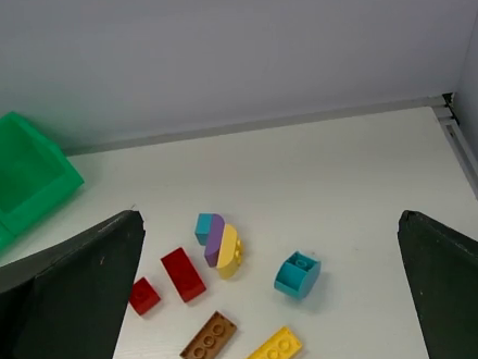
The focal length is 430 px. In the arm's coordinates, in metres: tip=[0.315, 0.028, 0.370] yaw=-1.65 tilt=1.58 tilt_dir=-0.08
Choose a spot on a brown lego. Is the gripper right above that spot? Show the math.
Brown lego: pixel (217, 331)
Spot straight below the gripper: below the image
Gap right in the image ≈ -0.102 m
Gap up in the image ≈ 0.095 m
Image right, in the arm's axes = (cos(yaw), sin(yaw)) = (cos(-1.65), sin(-1.65)) = (-0.079, -0.997)
Image up, in the arm's axes = (-sin(yaw), cos(yaw)) = (0.997, -0.079)
Move = gap right × image right + gap up × image up = -0.102 × (-0.079, -0.997) + 0.095 × (0.997, -0.079) = (0.103, 0.094) m
New position = tip + move = (0.315, 0.028) + (0.103, 0.094) = (0.418, 0.122) m
Length of the move = √(0.103² + 0.094²) = 0.139 m
Lined up (within 0.02 m)? 0.139 ≥ 0.02, so no
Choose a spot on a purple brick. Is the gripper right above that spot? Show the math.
Purple brick: pixel (217, 221)
Spot straight below the gripper: below the image
Gap right in the image ≈ -0.108 m
Gap up in the image ≈ 0.230 m
Image right, in the arm's axes = (cos(yaw), sin(yaw)) = (cos(-1.65), sin(-1.65)) = (-0.079, -0.997)
Image up, in the arm's axes = (-sin(yaw), cos(yaw)) = (0.997, -0.079)
Move = gap right × image right + gap up × image up = -0.108 × (-0.079, -0.997) + 0.230 × (0.997, -0.079) = (0.238, 0.090) m
New position = tip + move = (0.315, 0.028) + (0.238, 0.090) = (0.553, 0.118) m
Length of the move = √(0.238² + 0.090²) = 0.254 m
Lined up (within 0.02 m)? 0.254 ≥ 0.02, so no
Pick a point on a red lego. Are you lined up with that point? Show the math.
Red lego: pixel (178, 265)
Spot straight below the gripper: below the image
Gap right in the image ≈ -0.155 m
Gap up in the image ≈ 0.173 m
Image right, in the arm's axes = (cos(yaw), sin(yaw)) = (cos(-1.65), sin(-1.65)) = (-0.079, -0.997)
Image up, in the arm's axes = (-sin(yaw), cos(yaw)) = (0.997, -0.079)
Move = gap right × image right + gap up × image up = -0.155 × (-0.079, -0.997) + 0.173 × (0.997, -0.079) = (0.185, 0.141) m
New position = tip + move = (0.315, 0.028) + (0.185, 0.141) = (0.500, 0.169) m
Length of the move = √(0.185² + 0.141²) = 0.233 m
Lined up (within 0.02 m)? 0.233 ≥ 0.02, so no
